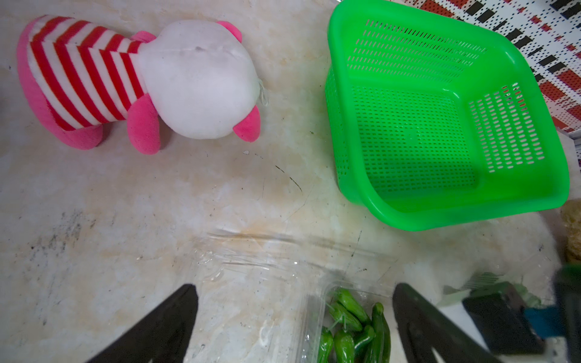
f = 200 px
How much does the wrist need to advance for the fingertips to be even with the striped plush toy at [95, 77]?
4.8 in
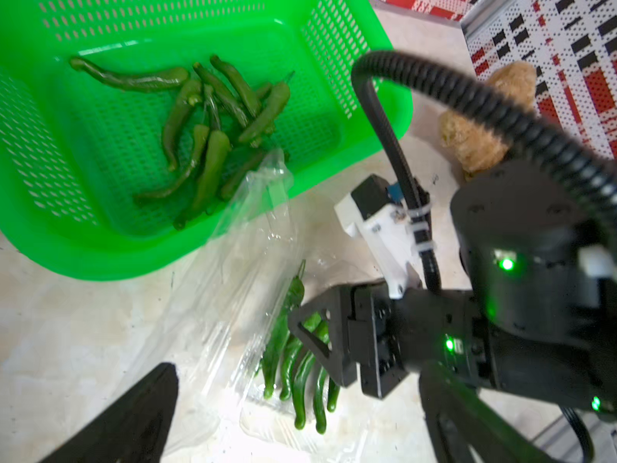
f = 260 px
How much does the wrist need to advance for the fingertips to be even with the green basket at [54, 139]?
7.2 in
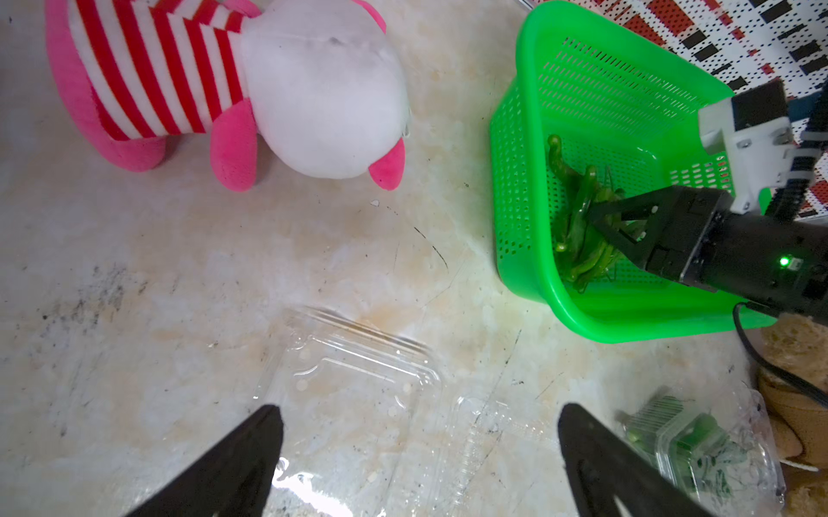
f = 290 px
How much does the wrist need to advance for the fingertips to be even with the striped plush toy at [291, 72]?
5.3 in
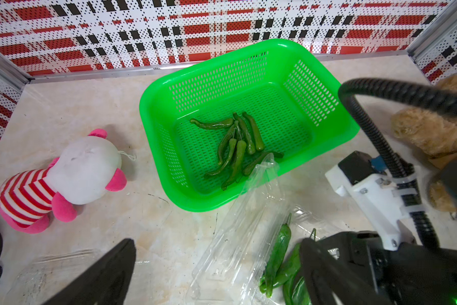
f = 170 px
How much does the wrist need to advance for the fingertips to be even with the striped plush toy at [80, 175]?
7.2 in
